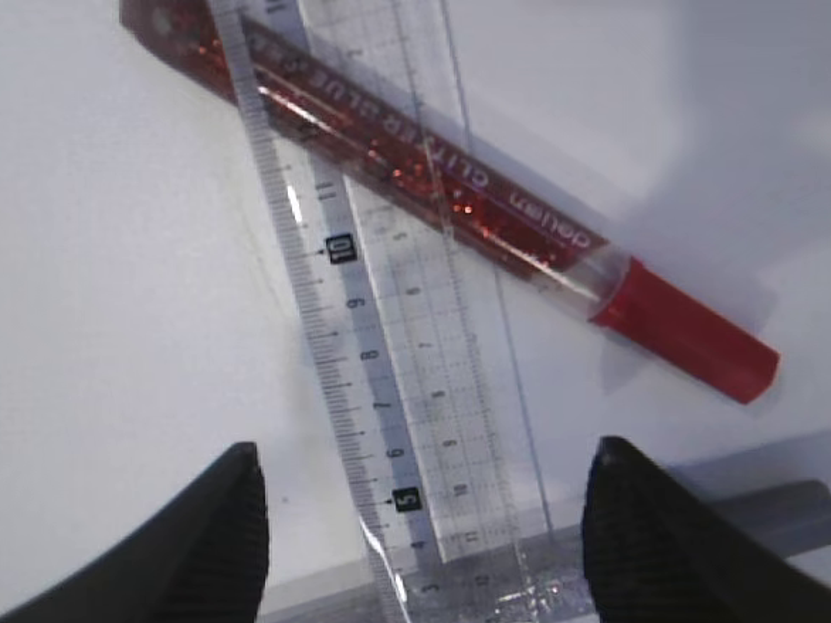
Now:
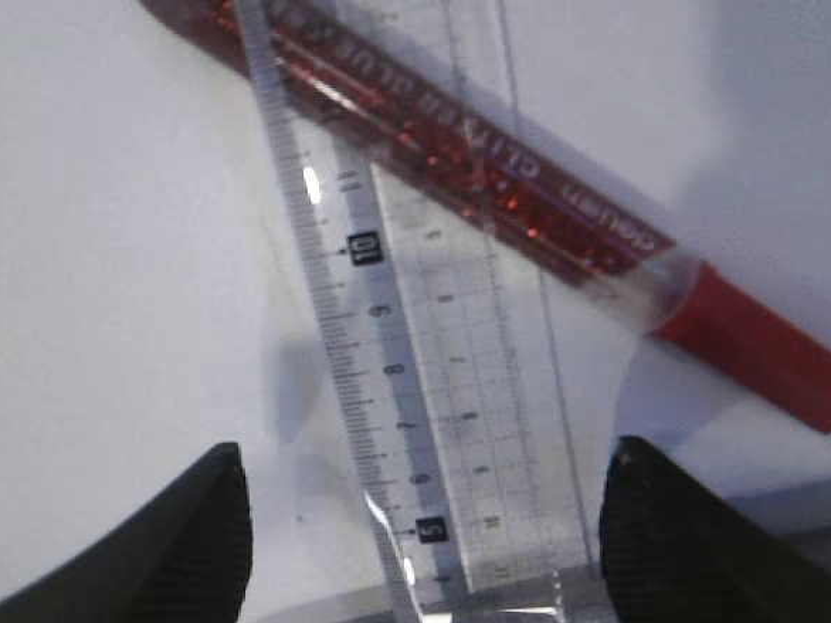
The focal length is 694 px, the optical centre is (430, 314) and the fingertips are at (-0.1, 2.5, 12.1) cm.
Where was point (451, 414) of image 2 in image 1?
[421, 393]
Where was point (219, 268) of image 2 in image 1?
[207, 271]
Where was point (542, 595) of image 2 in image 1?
[509, 559]
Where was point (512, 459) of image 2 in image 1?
[476, 432]
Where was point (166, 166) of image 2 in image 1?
[158, 181]
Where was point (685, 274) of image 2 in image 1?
[617, 267]
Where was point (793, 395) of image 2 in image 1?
[715, 371]
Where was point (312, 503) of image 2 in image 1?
[296, 483]
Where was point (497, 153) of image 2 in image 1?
[452, 167]
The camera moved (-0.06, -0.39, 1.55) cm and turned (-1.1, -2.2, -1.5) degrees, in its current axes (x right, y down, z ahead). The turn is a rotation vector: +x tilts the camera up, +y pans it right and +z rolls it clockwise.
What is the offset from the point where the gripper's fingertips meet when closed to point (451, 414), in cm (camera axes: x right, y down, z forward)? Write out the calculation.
Match in image 1: (421, 393)
Lens distortion: small
Without the rotation = (421, 393) rotated by (1.1, 2.2, 1.5) degrees = (446, 380)
Parallax in y = 380 − 414 = -34 px
Pixels from centre = 380 − 314 = 66 px
Depth = (focal length × move down − pixels from centre × move ahead) ÷ parallax = (694 × (-0.39) − 66 × 1.55) ÷ (-34) = (-270.66 − 102.3) ÷ (-34) = -372.96 ÷ (-34) = 11.0 cm
Right of the camera = (x − centre x) × depth ÷ focal length = (451 − 430) × 11.0 ÷ 694 = 0.3 cm
Down from the camera = (y − centre y) × depth ÷ focal length = (414 − 314) × 11.0 ÷ 694 = 1.6 cm
From the fingertips = (right, down, depth) − fingertips = (0.3, 1.6, 11.0) − (-0.1, 2.5, 12.1) = (0.4, -0.9, -1.1) cm
Would closing now pinch that exact spot? maybe
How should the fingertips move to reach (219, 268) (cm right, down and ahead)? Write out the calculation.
Match in image 1: (207, 271)
Lens distortion: small, but the parallax is too slight for a reliable depth
Depth ≈ 12.4 cm
Right of the camera = (x − centre x) × depth ÷ focal length = (219 − 430) × 12.4 ÷ 694 = -3.8 cm
Down from the camera = (y − centre y) × depth ÷ focal length = (268 − 314) × 12.4 ÷ 694 = -0.8 cm
From the fingertips = (right, down, depth) − fingertips = (-3.8, -0.8, 12.4) − (-0.1, 2.5, 12.1) = (-3.7, -3.3, 0.3) cm
Would closing now pinch that exact spot? no
